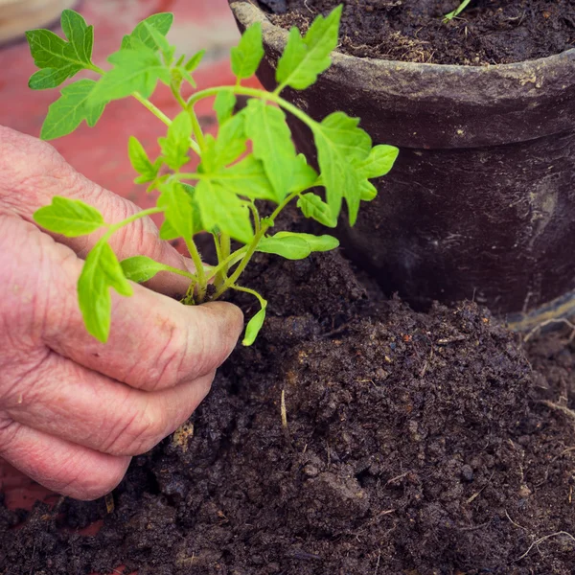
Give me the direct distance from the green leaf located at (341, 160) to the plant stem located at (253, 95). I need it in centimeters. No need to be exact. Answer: 3cm
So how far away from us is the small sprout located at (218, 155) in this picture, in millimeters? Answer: 318mm
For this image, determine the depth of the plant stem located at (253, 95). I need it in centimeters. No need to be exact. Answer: 32cm
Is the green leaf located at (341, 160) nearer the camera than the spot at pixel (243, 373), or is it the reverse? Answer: the green leaf located at (341, 160)
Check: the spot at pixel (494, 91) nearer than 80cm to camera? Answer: yes
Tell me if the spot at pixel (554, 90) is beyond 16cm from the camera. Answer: yes
